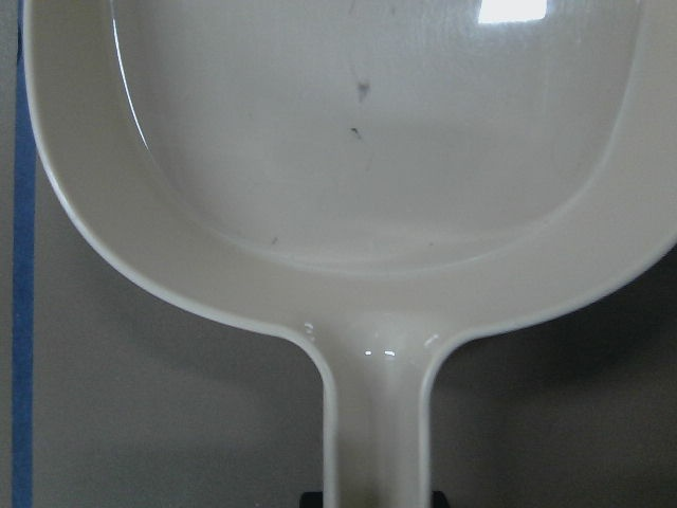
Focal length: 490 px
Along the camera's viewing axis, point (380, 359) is 14.8 centimeters out.
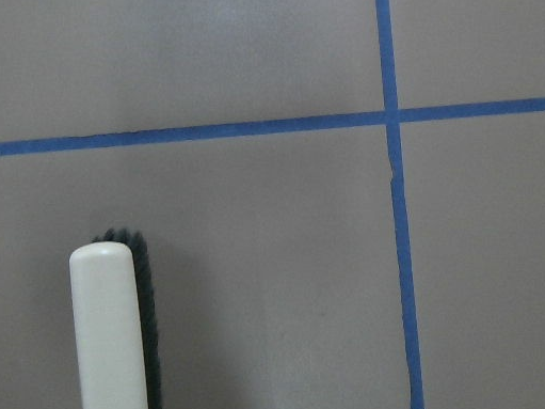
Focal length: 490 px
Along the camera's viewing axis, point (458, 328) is 36.6 centimeters out.
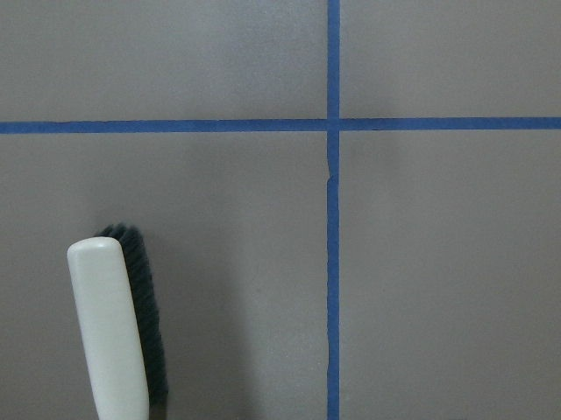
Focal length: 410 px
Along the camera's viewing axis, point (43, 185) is 33.6 centimeters out.
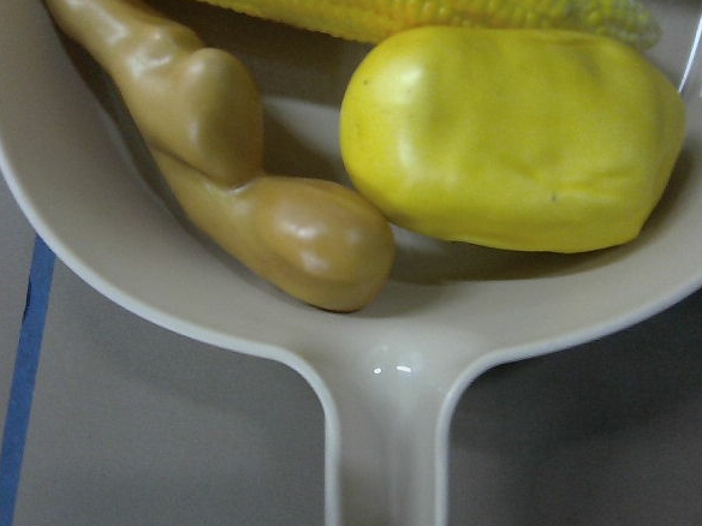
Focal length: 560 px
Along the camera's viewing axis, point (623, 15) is 15.5 centimeters out.
